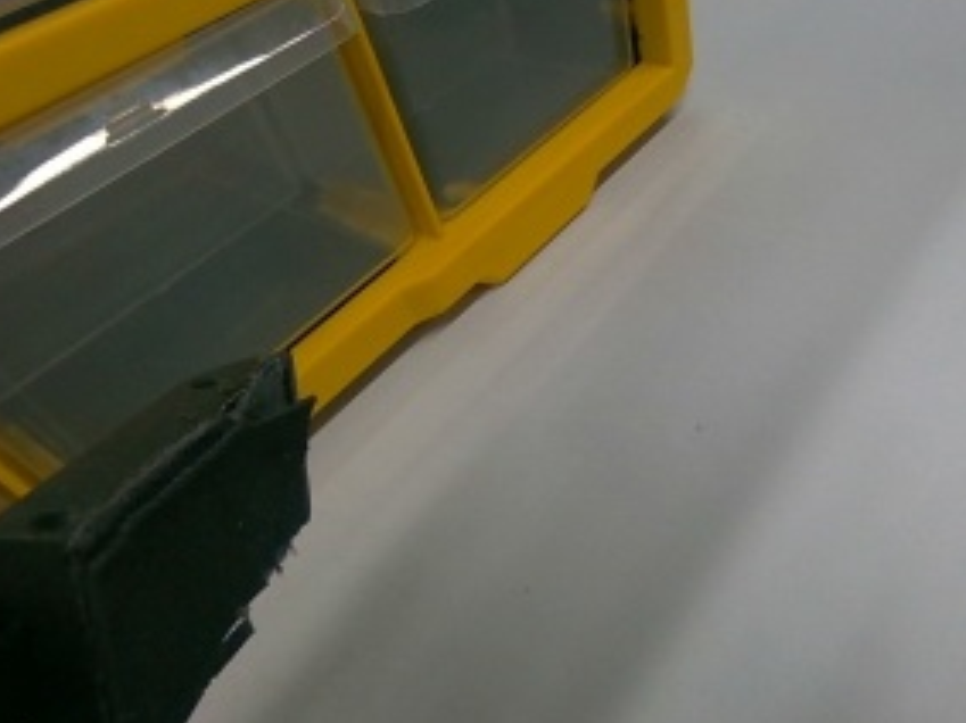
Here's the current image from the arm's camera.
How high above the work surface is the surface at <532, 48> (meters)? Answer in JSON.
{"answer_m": 0.057}
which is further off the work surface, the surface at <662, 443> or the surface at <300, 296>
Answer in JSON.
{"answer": "surface at <300, 296>"}
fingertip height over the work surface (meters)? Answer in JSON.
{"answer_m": 0.074}
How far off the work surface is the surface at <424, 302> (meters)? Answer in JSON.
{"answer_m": 0.016}
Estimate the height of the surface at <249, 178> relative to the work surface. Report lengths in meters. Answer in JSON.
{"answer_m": 0.072}
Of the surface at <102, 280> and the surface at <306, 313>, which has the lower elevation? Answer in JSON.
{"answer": "surface at <306, 313>"}
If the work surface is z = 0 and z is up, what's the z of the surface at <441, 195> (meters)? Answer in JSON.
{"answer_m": 0.035}
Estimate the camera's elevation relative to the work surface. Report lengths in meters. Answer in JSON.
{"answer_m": 0.161}
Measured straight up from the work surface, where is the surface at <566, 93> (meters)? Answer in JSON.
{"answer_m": 0.035}
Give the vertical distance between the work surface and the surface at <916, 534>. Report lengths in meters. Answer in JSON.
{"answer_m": 0.000}
